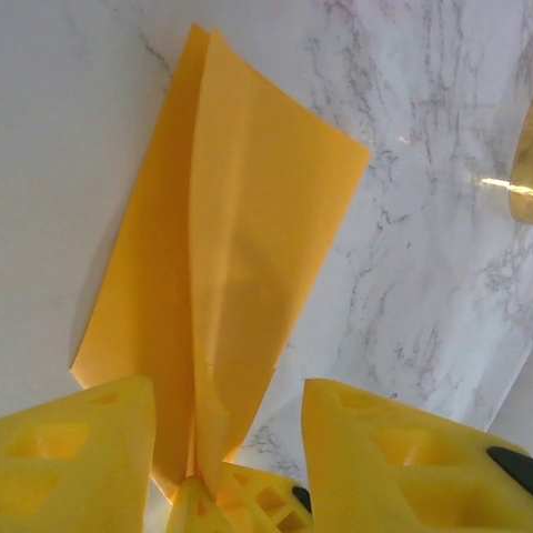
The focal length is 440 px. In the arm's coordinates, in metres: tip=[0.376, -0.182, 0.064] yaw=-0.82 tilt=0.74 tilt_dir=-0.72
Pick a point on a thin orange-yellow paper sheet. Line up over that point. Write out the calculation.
Thin orange-yellow paper sheet: pixel (244, 189)
Spot straight below the gripper: (114, 307)
Error right in the image ≈ 0.051 m
Error up in the image ≈ 0.027 m
Image right, in the arm's axes = (cos(yaw), sin(yaw)) = (cos(-0.82), sin(-0.82)) = (0.682, -0.731)
Image up, in the arm's axes = (-sin(yaw), cos(yaw)) = (0.731, 0.682)
Move = error right × image right + error up × image up = 0.051 × (0.682, -0.731) + 0.027 × (0.731, 0.682) = (0.055, -0.019) m
Target = tip + move = (0.376, -0.182) + (0.055, -0.019) = (0.431, -0.201) m
Length of the move = √(0.055² + (-0.019)²) = 0.058 m
Already lined up (within 0.02 m)? 0.058 ≥ 0.02, so no
